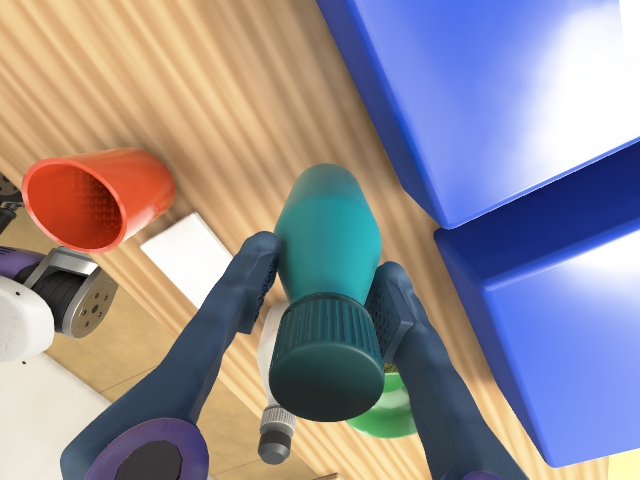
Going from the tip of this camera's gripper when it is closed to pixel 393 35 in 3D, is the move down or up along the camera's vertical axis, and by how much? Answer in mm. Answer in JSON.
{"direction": "up", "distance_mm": 121}

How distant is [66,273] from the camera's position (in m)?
0.662

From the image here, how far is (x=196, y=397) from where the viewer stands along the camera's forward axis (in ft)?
0.203

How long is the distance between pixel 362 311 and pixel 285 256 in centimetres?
4.5

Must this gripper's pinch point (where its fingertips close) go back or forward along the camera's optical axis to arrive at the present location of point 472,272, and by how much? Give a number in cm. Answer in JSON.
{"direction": "forward", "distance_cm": 8.7}

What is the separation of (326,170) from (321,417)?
5.98 inches

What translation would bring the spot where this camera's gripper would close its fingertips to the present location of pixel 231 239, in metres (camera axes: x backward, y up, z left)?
(-0.179, 0.017, 0.102)

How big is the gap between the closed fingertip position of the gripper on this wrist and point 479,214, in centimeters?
11.8

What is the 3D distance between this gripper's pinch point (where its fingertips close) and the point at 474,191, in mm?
113

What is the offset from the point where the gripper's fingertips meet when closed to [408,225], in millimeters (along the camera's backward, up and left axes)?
(-168, 33, -95)

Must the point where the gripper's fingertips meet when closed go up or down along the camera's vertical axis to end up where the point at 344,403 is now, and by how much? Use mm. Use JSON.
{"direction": "down", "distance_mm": 29}

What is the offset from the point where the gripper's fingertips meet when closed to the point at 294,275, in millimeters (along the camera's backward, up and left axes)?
(27, 3, 12)

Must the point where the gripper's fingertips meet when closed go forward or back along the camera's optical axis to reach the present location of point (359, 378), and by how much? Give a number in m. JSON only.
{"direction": "back", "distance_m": 0.062}

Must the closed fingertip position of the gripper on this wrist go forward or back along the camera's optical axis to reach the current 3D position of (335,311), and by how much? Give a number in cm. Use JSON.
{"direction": "back", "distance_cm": 5.6}

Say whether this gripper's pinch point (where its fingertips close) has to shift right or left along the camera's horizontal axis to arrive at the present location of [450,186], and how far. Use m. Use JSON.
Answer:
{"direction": "right", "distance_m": 0.080}

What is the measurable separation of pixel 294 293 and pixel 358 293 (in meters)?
0.024

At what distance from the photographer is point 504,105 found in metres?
0.154

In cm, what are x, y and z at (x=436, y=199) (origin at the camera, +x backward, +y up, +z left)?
(-17.8, 2.6, -7.5)

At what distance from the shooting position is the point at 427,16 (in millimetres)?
137

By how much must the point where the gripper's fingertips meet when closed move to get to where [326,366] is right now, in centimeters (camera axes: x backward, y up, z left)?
(6.3, -1.6, 0.0)
